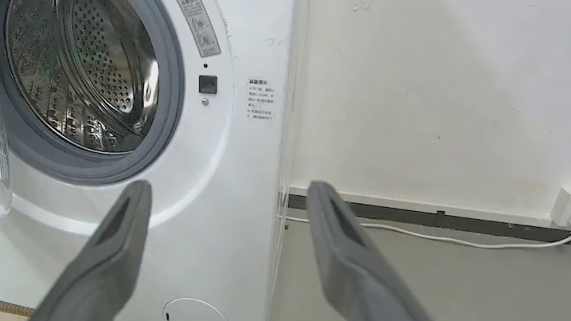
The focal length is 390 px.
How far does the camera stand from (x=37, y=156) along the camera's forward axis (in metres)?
0.54

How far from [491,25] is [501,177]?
36.2cm

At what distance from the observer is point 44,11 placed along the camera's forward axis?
2.027ft

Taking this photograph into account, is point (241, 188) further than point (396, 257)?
No

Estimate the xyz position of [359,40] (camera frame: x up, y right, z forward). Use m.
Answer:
(0.271, 0.162, 0.923)

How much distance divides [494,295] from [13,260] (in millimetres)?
958

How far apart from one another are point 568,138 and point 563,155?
0.140 ft

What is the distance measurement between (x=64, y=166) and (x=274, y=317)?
48.1 cm

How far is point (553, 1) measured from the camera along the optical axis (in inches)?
33.98

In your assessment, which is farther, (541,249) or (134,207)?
(541,249)

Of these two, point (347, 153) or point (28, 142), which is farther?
point (347, 153)

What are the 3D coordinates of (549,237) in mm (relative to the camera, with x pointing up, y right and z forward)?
(-193, 649, 1068)

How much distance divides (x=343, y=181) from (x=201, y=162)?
24.48 inches

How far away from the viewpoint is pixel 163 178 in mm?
525

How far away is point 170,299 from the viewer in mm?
598

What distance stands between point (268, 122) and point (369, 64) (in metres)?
0.56

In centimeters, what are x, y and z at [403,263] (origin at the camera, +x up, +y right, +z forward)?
(-23.9, 27.0, 96.0)

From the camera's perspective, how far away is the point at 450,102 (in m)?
0.96

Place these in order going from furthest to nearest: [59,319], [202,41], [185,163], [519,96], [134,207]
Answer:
[519,96] > [185,163] > [202,41] > [134,207] > [59,319]

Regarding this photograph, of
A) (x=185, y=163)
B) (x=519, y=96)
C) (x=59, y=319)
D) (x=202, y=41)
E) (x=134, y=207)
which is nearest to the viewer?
(x=59, y=319)

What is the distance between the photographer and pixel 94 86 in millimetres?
839

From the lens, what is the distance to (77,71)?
76.6 centimetres

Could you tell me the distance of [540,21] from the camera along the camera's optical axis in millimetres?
881
